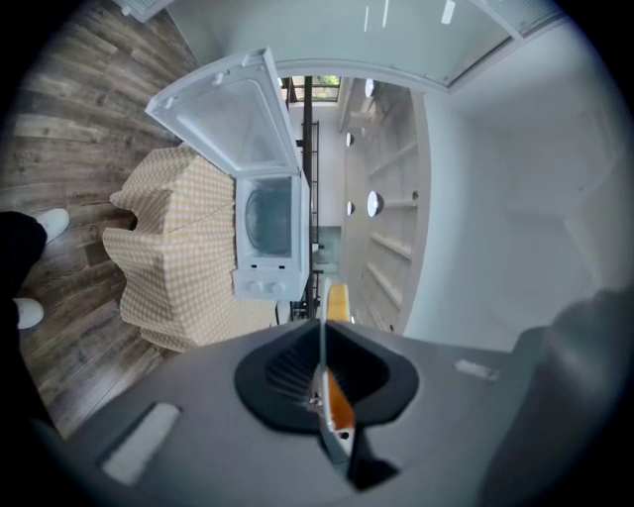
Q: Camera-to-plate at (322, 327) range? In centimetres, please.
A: The depth is 9.8 centimetres.
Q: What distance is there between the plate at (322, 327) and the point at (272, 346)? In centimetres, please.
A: Straight line: 4.1 centimetres.
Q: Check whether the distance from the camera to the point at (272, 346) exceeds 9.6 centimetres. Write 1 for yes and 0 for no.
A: 0
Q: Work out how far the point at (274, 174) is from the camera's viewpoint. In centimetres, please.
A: Close to 50.6 centimetres.
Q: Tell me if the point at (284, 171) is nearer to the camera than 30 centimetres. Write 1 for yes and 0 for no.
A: 0
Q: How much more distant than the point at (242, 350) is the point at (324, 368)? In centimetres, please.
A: Approximately 3.6 centimetres.
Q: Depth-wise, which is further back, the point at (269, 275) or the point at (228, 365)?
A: The point at (269, 275) sits farther back.
